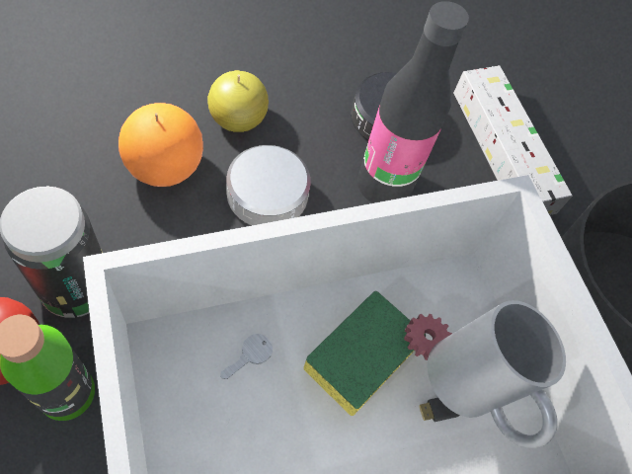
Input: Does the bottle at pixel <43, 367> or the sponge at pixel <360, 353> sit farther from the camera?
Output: My answer is the sponge.
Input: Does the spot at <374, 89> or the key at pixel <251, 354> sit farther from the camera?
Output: My answer is the spot at <374, 89>.
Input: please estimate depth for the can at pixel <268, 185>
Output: The can at pixel <268, 185> sits about 63.0 cm away.
